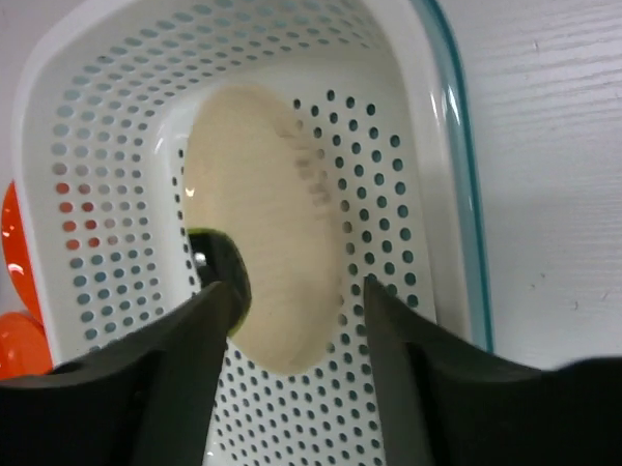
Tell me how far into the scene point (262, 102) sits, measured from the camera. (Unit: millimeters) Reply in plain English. The camera is separated from point (262, 102) by 227mm.
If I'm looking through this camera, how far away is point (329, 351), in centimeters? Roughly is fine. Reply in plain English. From the lens, point (329, 351) is about 25cm away.
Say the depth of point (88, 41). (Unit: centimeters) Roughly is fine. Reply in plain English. The distance from the camera to point (88, 41) is 19cm.
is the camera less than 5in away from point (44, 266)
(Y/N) N.
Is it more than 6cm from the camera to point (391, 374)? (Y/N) Y.
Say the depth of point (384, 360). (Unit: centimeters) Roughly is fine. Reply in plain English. Looking through the camera, point (384, 360) is about 12cm away.
